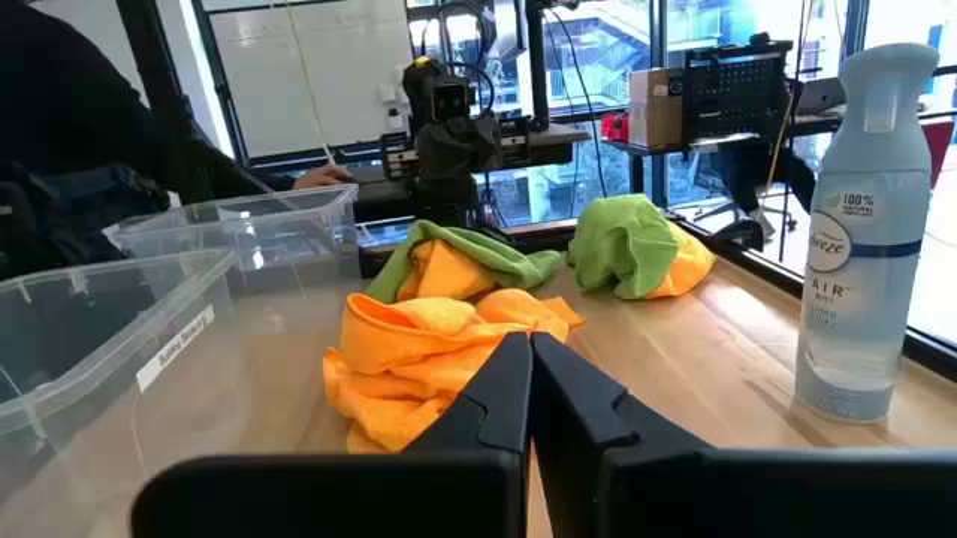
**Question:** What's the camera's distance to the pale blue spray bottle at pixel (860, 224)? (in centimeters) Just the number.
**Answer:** 29.2

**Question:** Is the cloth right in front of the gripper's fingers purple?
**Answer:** No, the cloth in front of the gripper's fingers is orange.

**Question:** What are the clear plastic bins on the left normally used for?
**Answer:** Storing and carrying things

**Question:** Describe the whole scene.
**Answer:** A dark gripper points across a wooden table holding crumpled green and orange cloths, with clear plastic bins on the left and a pale air mist bottle on the right. Behind the table are robotic equipment, a whiteboard and large windows. A person in dark clothing is partly visible on the left.

